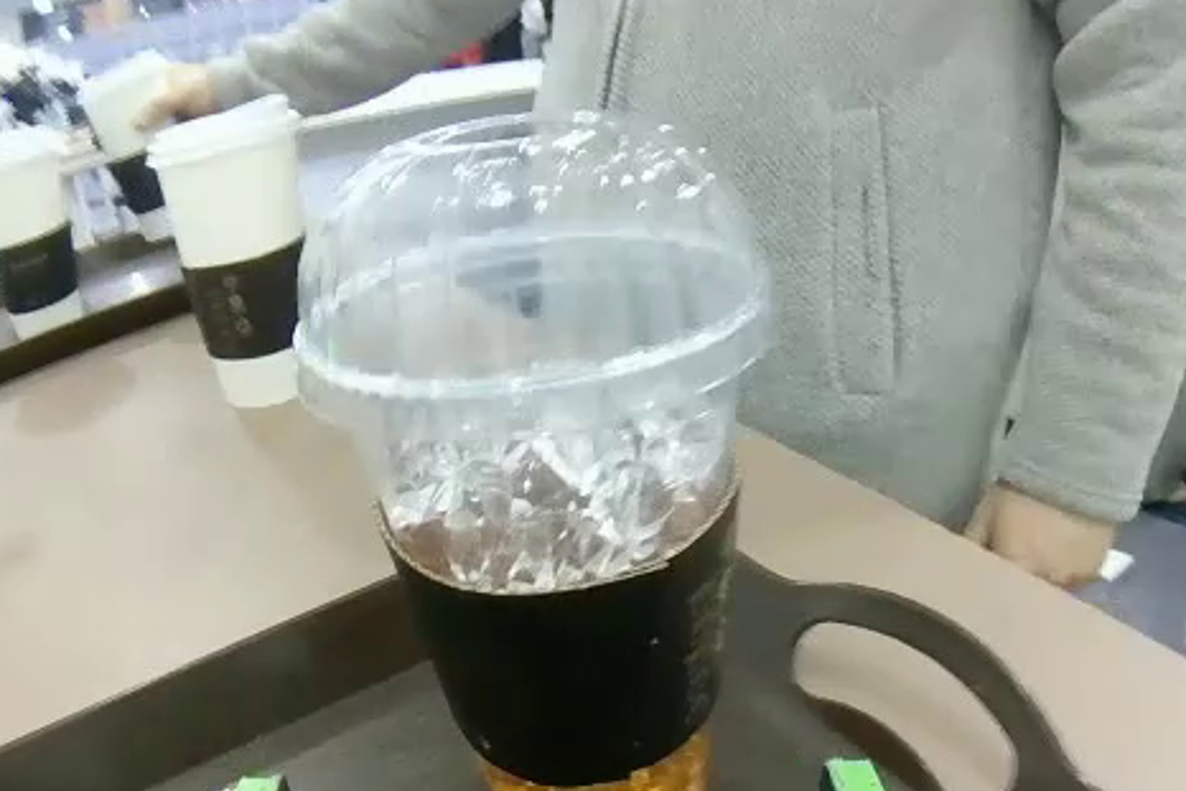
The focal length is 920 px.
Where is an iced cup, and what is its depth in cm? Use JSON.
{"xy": [533, 329], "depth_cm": 14.4}
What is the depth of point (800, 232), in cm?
43.9
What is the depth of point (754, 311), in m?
0.15
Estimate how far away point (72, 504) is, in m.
0.42
